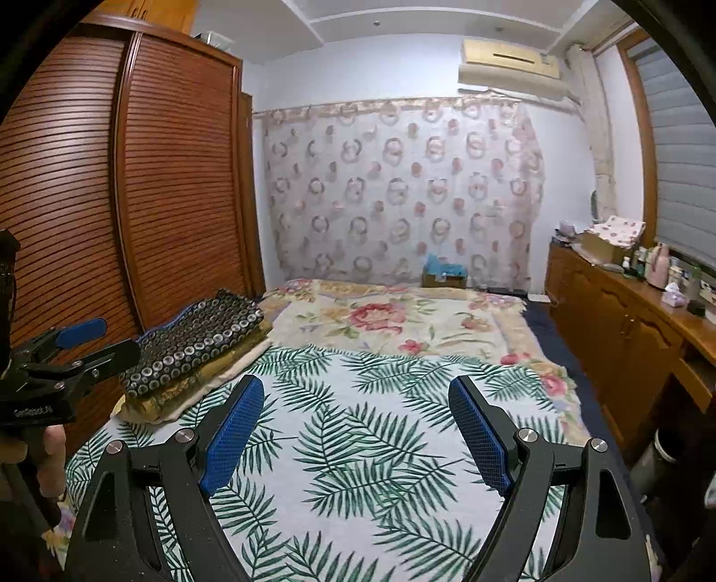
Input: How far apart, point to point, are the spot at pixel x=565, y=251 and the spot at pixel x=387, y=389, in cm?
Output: ~193.6 cm
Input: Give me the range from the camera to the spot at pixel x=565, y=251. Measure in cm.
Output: ~156.1 cm
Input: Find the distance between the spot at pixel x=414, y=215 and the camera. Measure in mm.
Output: ~2002 mm
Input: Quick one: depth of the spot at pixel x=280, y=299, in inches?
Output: ~53.6 in
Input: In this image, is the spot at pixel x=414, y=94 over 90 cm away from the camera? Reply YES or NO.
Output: YES
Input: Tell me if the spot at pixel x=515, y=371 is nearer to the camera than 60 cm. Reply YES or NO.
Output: YES
